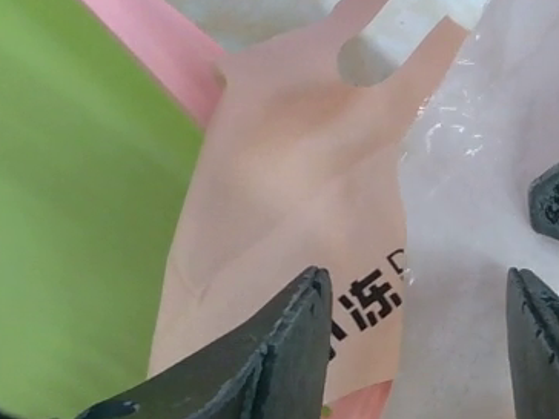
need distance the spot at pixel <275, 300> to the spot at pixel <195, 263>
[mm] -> 77 millimetres.
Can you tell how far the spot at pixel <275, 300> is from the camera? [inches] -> 5.0 inches.
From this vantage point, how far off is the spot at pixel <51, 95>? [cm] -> 33.2 centimetres.
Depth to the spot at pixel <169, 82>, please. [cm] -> 21.6 centimetres.
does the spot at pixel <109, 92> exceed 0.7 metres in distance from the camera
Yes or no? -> No.
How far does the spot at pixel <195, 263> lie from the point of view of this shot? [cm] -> 20.0 centimetres.
